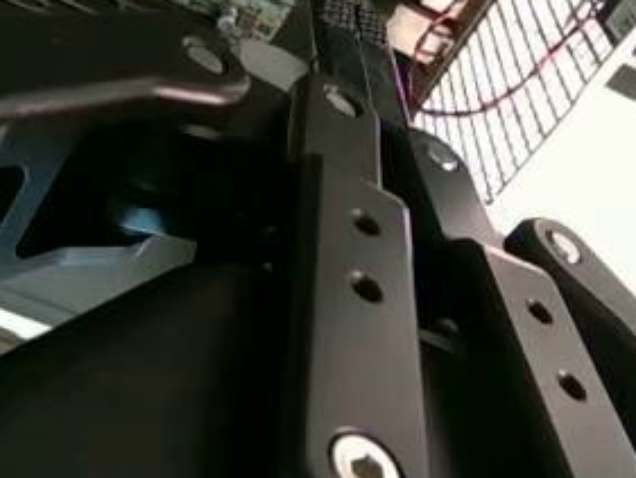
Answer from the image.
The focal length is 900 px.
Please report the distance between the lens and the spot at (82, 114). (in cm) 9.8 cm.
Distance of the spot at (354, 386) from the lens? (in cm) 7.6 cm.
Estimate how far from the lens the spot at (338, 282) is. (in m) 0.086 m.
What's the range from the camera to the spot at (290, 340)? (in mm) 79 mm.
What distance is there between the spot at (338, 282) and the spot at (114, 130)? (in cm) 3.9 cm.
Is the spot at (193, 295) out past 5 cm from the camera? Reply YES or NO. YES.
